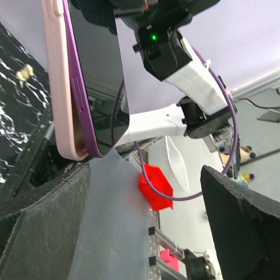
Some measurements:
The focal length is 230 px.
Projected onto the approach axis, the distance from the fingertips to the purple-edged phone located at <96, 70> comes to 0.039 m.
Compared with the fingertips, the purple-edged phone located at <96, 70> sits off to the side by 0.029 m left.
